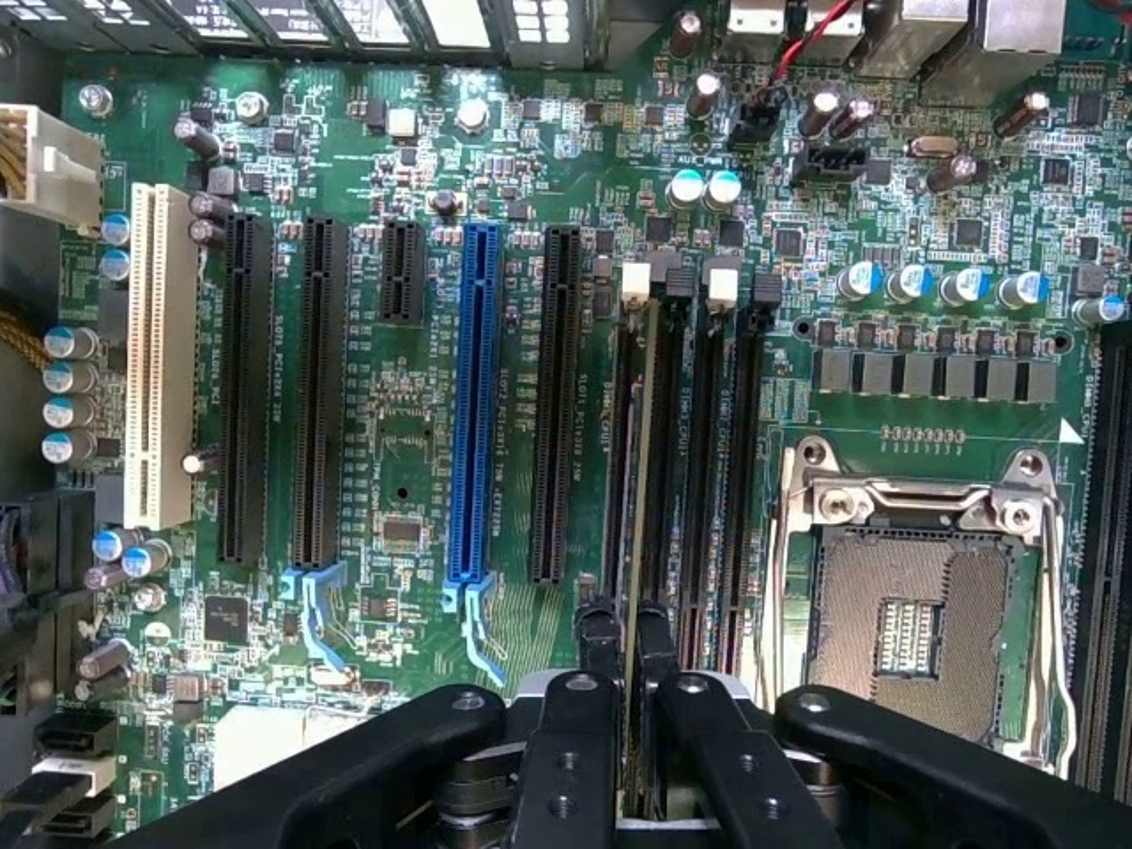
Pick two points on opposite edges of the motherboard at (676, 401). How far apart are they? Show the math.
True size ≈ 27.4 cm
Endpoints: (46, 440), (1101, 376)
Size in pixels = √((1101 − 46)² + (440 − 376)²) = 1057 px
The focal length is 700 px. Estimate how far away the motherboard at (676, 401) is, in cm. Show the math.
Distance from the camera = focal length × true size ÷ size in pixels = 700 × 27.4 ÷ 1057 = 18.1 cm
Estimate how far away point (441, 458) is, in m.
0.185
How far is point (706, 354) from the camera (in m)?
0.178
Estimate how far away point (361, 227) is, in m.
0.182
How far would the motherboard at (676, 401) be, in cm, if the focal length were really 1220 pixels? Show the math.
Distance from the camera = focal length × true size ÷ size in pixels = 1220 × 27.4 ÷ 1057 = 31.6 cm
